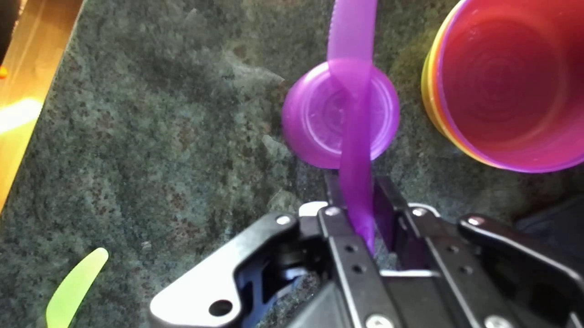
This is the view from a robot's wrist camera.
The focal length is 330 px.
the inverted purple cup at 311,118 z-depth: 17.2 cm
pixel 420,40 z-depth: 24.9 cm
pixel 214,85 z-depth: 25.4 cm
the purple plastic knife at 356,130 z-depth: 16.1 cm
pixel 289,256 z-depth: 11.9 cm
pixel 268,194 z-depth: 26.2 cm
